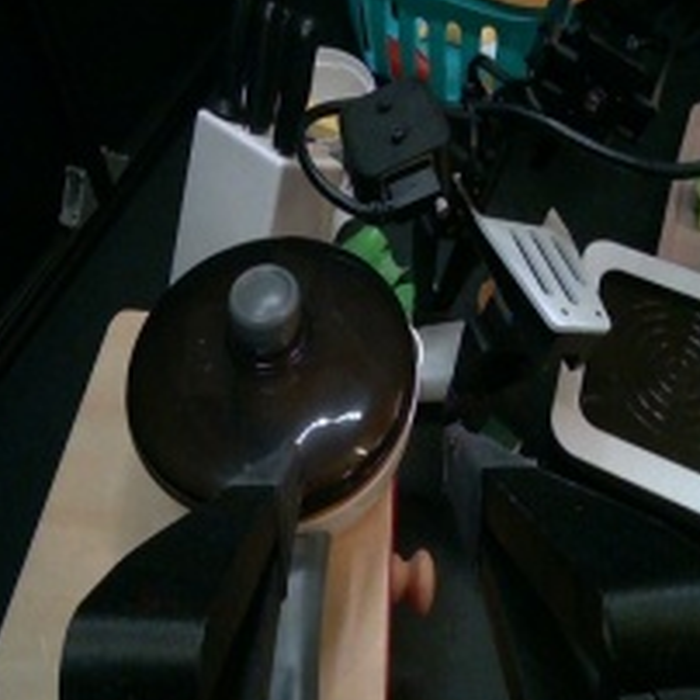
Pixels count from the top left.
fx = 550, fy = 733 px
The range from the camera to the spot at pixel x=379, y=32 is 19.7 in.
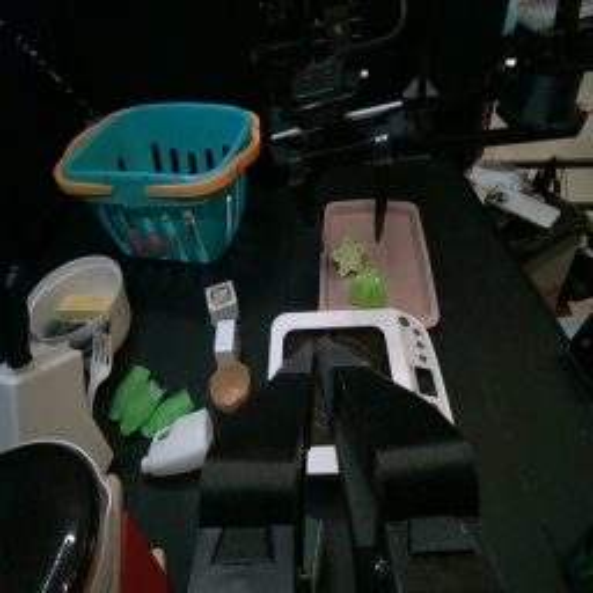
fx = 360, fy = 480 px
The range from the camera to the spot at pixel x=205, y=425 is 13.3 in.
